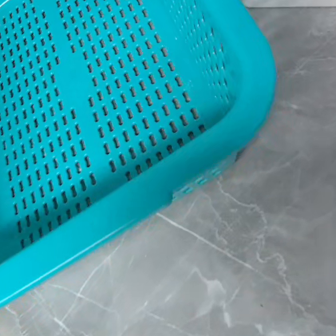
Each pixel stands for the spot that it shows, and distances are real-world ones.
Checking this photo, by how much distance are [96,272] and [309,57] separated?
203mm

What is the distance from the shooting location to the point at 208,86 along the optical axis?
0.871 ft

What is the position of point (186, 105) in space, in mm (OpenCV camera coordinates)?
(14, -43, 279)

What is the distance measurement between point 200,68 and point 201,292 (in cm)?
13.9

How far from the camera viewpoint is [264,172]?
25.0cm

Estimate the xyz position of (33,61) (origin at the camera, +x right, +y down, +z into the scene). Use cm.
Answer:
(-12.7, -9.6, 35.8)

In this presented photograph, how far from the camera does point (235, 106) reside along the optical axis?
156 mm

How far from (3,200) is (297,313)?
23.7cm

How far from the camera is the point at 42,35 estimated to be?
363 mm

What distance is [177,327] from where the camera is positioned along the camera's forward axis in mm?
243

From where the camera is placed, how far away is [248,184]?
0.25 meters

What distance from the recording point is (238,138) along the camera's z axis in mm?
153

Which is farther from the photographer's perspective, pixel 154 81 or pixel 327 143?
pixel 154 81

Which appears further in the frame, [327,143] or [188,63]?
[188,63]

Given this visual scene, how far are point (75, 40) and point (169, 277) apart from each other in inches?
8.42

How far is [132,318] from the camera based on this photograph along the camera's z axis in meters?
0.26

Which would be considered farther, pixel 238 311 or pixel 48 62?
pixel 48 62

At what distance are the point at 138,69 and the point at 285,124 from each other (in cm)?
12.5

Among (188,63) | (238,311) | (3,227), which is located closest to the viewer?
(238,311)

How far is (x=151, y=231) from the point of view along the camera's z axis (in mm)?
269

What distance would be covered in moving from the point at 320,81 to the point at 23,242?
0.803ft

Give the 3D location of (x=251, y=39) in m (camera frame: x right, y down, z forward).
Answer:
(0.035, -0.051, 0.160)

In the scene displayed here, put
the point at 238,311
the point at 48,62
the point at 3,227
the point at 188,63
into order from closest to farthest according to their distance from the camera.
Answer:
the point at 238,311
the point at 188,63
the point at 3,227
the point at 48,62
